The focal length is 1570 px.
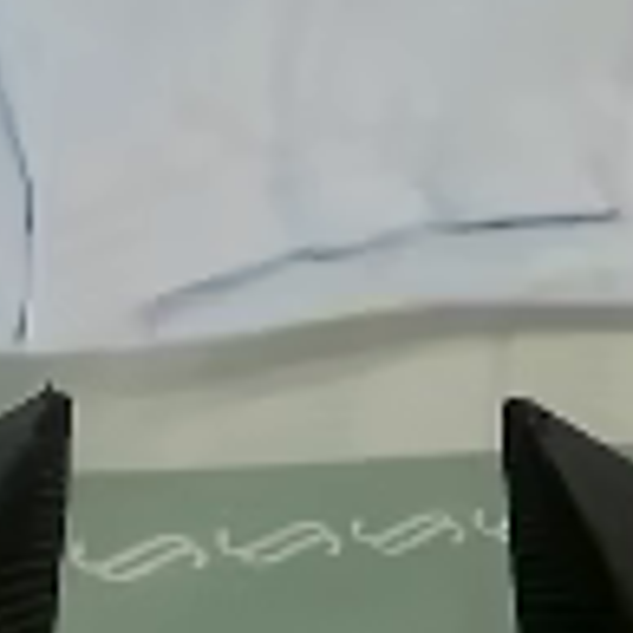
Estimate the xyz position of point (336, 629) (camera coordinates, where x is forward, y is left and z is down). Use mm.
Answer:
(361, -4, 71)

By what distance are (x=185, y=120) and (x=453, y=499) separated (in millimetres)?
114

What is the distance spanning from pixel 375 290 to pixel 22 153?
0.089 m

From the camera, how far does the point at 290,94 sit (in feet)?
1.108

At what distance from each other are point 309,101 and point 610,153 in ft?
0.292

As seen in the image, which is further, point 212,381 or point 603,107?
point 603,107

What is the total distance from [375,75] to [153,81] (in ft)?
0.181

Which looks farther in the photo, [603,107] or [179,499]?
[603,107]

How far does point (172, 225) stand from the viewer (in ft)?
1.071

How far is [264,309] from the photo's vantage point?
0.341 metres

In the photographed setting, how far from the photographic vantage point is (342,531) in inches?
14.12

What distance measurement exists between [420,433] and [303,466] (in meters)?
0.032

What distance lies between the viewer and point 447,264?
0.366 meters

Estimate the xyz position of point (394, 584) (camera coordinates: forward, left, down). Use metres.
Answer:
(0.368, -0.018, 0.062)

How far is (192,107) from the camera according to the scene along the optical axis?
1.068ft

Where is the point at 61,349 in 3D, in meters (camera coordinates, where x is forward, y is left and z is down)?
(0.316, 0.051, 0.007)

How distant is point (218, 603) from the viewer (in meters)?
0.344

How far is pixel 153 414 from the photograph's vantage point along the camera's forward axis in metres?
0.329

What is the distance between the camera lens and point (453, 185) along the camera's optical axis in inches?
14.34

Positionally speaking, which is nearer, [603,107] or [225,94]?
[225,94]

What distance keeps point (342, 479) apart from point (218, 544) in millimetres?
33
